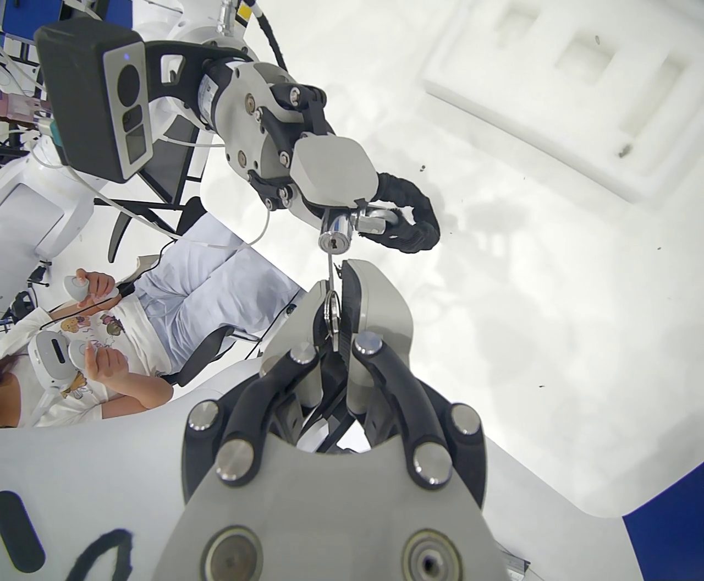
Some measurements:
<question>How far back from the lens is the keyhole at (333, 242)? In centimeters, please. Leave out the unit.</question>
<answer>15.3</answer>
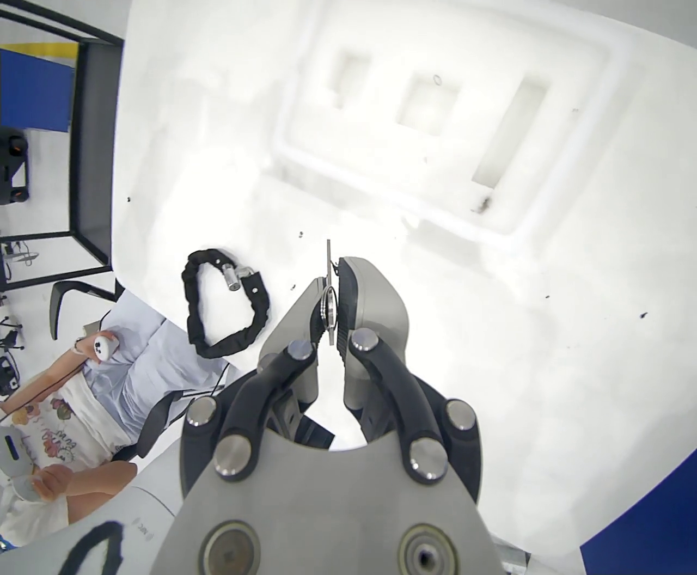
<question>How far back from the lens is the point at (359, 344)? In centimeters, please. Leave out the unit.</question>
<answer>8.0</answer>
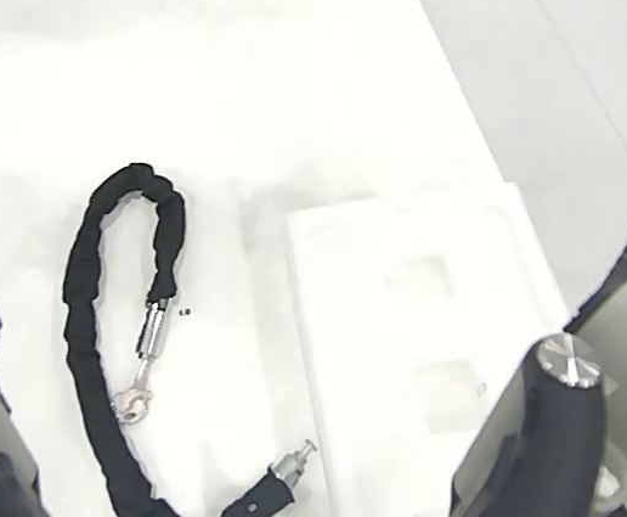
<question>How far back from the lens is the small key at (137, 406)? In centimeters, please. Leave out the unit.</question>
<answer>45.0</answer>
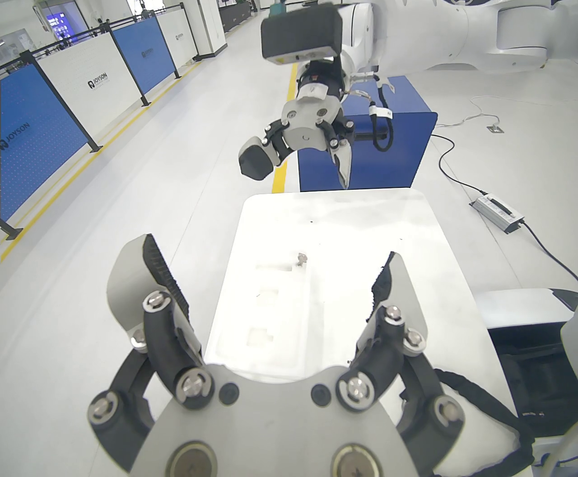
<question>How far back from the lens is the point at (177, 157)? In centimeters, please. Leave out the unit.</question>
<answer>225.6</answer>
